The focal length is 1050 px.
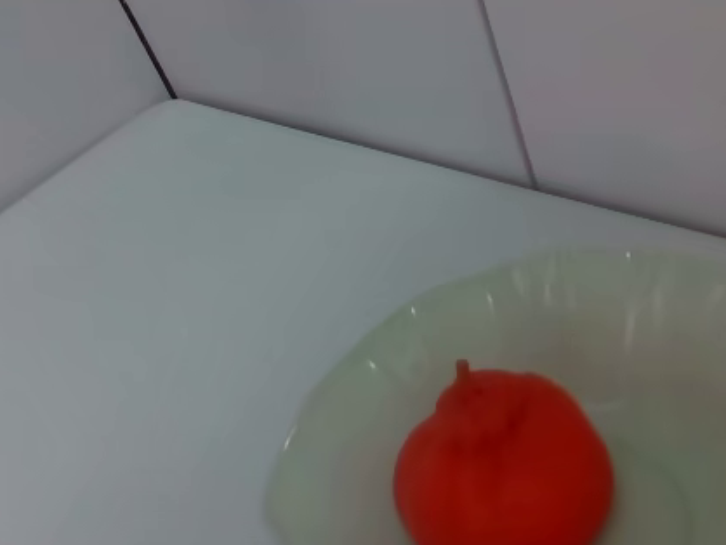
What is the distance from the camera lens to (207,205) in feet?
2.394

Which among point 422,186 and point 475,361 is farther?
point 422,186

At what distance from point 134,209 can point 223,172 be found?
0.227ft

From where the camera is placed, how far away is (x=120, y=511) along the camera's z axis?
51.7 cm

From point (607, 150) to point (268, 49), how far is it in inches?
11.02

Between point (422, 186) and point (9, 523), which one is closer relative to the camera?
point (9, 523)

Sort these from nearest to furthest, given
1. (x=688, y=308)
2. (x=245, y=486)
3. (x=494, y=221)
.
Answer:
(x=688, y=308) → (x=245, y=486) → (x=494, y=221)

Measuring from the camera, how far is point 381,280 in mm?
592

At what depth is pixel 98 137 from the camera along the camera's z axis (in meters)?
0.868

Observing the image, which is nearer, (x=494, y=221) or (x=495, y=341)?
(x=495, y=341)

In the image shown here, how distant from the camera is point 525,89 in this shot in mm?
559

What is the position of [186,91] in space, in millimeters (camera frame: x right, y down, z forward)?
(-144, -148, 871)

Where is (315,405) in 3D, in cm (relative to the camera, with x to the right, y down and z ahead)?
(-2.0, 5.7, 44.7)

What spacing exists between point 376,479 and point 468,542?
67 mm

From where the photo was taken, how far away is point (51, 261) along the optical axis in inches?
29.30

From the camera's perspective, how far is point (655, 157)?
520mm

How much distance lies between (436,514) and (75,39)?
57.7 centimetres

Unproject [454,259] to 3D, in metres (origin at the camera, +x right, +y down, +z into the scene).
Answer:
(0.051, -0.007, 0.582)

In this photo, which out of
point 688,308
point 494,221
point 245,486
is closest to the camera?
point 688,308

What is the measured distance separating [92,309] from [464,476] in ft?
1.190

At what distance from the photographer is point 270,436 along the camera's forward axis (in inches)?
20.53

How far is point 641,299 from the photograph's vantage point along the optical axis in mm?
449

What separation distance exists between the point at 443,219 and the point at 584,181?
8.7 cm
